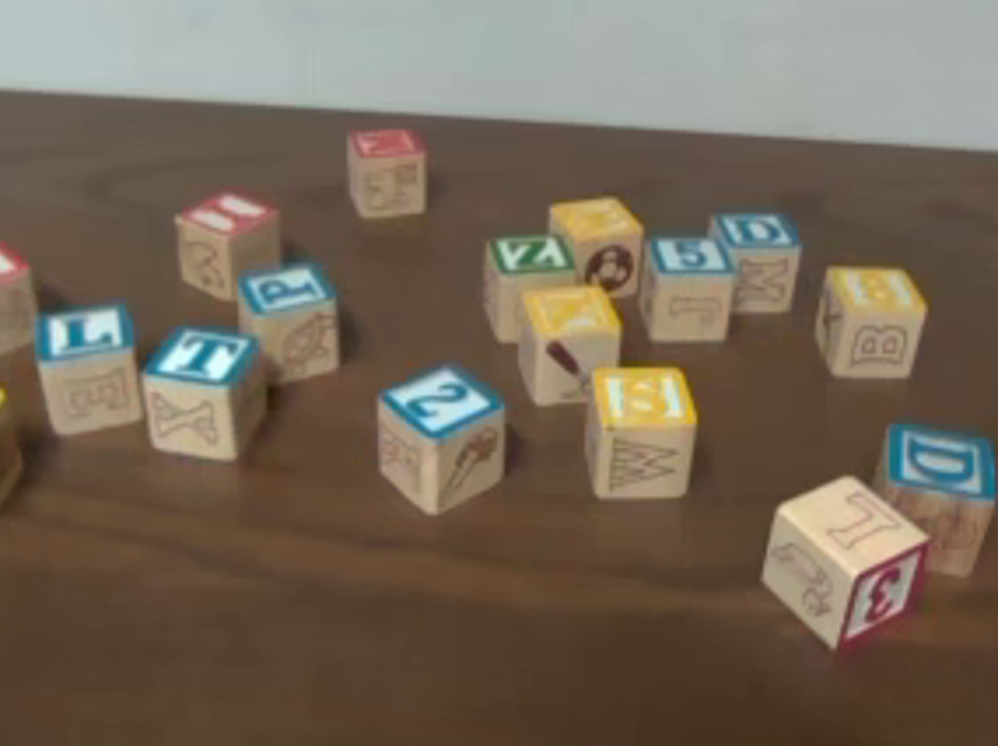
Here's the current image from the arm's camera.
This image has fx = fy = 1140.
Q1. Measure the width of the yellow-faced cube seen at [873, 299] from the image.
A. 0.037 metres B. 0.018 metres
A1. A. 0.037 metres

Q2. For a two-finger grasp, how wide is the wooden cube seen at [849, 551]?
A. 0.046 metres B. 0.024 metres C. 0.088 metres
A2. A. 0.046 metres

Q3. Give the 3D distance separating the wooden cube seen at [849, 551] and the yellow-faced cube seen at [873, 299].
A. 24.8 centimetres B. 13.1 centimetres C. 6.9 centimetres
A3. B. 13.1 centimetres

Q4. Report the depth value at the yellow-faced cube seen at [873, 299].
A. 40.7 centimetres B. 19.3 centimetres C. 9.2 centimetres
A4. A. 40.7 centimetres

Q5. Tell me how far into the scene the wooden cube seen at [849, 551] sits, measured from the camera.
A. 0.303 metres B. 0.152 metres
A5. A. 0.303 metres

